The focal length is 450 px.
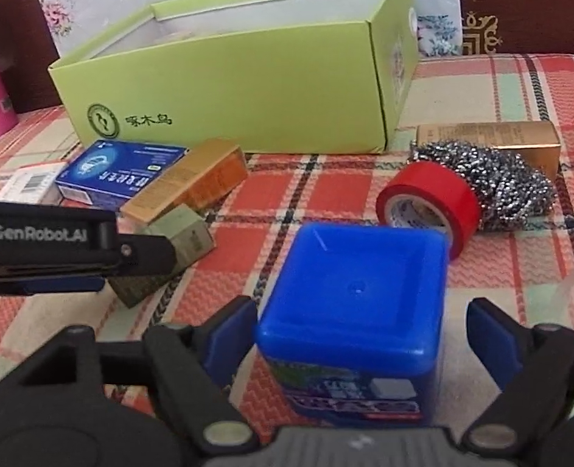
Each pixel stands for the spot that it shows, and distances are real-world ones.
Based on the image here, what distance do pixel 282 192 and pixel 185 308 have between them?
9.5 cm

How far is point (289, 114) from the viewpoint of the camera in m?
0.279

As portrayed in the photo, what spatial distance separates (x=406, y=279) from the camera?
0.137 metres

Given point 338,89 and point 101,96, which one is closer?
point 338,89

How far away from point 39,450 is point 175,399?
26 mm

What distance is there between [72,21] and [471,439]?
22.87 inches

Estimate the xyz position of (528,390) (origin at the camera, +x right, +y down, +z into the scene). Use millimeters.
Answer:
(39, 28, 65)

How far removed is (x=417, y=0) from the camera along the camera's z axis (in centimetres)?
35.9

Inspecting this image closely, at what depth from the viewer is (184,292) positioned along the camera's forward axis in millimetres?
230

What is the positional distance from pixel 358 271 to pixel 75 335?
9.0cm

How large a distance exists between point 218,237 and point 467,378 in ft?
0.509

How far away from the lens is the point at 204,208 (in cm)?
27.9

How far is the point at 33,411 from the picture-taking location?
0.198 feet

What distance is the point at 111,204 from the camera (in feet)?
0.984

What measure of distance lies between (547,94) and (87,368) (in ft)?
1.088

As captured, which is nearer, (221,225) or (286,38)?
(286,38)

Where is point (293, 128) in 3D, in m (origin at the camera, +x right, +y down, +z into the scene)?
(0.003, -0.067, 0.286)

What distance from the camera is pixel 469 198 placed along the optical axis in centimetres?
18.5

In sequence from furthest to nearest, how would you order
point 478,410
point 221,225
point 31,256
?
point 221,225, point 478,410, point 31,256

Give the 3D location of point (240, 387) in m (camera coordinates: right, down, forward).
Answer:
(-0.021, 0.064, 0.180)

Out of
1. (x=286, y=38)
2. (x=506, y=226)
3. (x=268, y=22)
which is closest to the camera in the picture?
(x=506, y=226)

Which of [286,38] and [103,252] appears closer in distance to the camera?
[103,252]

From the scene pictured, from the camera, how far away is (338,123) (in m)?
0.271
